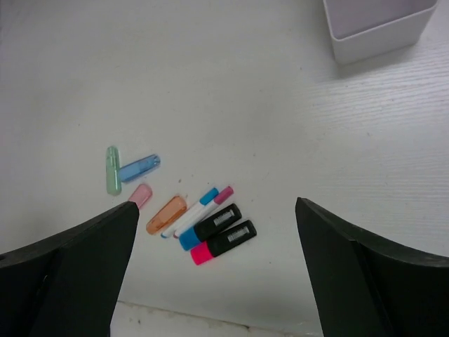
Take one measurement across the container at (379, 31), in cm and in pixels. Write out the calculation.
Real size ≈ 9.6 cm
Edge pixels: (330, 32), (421, 32)
Size in the image = 421 − 330 = 91 px
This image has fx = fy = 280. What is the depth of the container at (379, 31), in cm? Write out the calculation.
Depth = focal length × real size / size in the image = 280 × 9.6 / 91 = 29.5 cm
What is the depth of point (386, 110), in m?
0.322
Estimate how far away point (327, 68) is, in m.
0.351
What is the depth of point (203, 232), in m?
0.400
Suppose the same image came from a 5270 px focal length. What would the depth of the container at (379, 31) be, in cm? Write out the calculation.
Depth = focal length × real size / size in the image = 5270 × 9.6 / 91 = 556.0 cm
